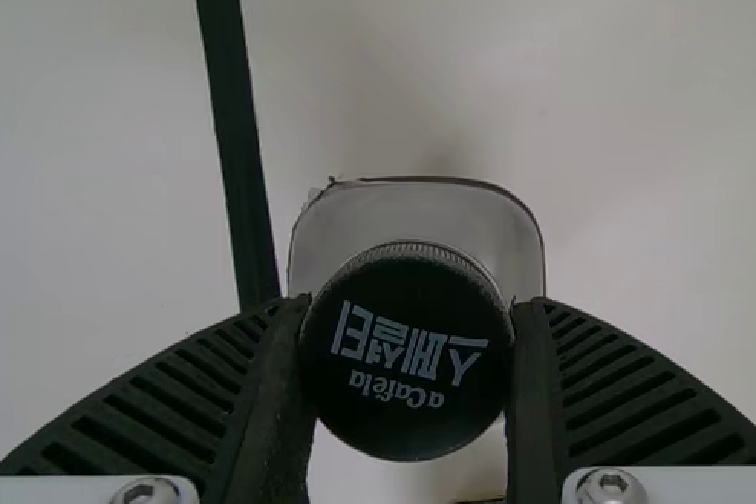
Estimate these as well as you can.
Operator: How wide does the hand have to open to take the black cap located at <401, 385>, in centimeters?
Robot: 3.7 cm
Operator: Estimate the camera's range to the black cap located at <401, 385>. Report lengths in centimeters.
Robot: 10.6 cm
